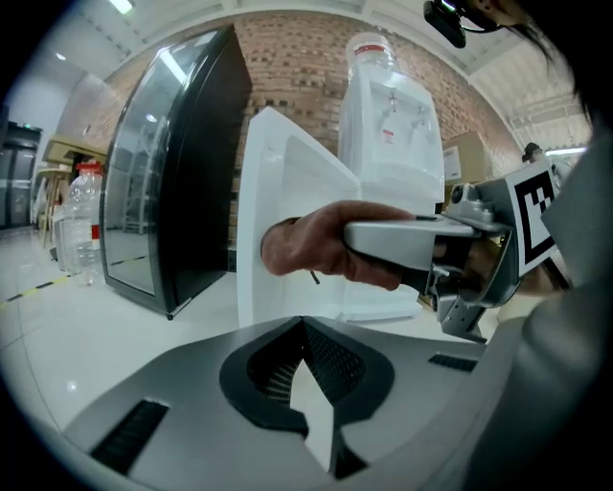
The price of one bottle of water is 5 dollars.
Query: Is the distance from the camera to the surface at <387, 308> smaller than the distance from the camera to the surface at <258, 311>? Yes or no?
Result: No.
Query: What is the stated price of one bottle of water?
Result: The stated price of one bottle of water is 5 dollars.
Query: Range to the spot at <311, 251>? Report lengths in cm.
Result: The camera is separated from the spot at <311, 251> by 13 cm.
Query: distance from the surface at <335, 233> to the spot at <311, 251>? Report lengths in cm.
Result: A string stretched from the surface at <335, 233> to the spot at <311, 251> would measure 3 cm.
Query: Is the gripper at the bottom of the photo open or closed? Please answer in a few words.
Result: It is partly open.
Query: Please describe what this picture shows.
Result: The picture shows a fisheye view from a gripper in an indoor space, where a hand is at the open door of a white water dispenser that stands beside a black cabinet with a glass front.
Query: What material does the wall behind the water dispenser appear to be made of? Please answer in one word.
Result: Brick
